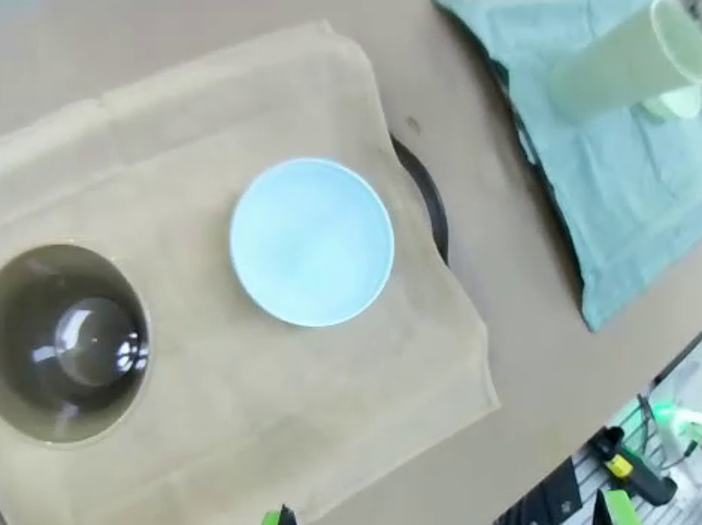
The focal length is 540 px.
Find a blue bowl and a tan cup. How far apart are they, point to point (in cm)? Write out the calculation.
Blue bowl: pixel (311, 243), depth ≈ 35.5 cm
Tan cup: pixel (58, 342), depth ≈ 30.0 cm
Offset in the image plane ≈ 17.6 cm
Depth offset = 35.5 − 30.0 = 5.5 cm
Straight-line distance = √(offset in the image plane² + depth offset²) = √(17.6² + 5.5²) = 18.4 cm
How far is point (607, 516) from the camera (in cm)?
11.9
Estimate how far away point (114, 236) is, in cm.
33.5
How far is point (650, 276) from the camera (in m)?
0.60
